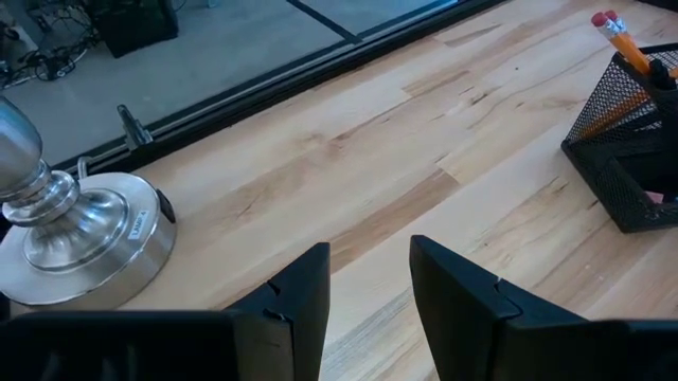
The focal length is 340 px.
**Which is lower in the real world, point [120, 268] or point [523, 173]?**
Point [523, 173].

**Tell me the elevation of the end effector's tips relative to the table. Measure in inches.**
About 6.0in.

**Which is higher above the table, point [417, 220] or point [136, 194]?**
Point [136, 194].

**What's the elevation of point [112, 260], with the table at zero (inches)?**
About 1.3in.

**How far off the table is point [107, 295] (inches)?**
About 0.7in.

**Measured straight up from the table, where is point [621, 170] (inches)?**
About 1.0in.

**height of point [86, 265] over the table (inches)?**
About 1.4in.

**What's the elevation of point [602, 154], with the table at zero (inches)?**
About 0.7in.

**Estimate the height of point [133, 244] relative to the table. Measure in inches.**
About 1.3in.

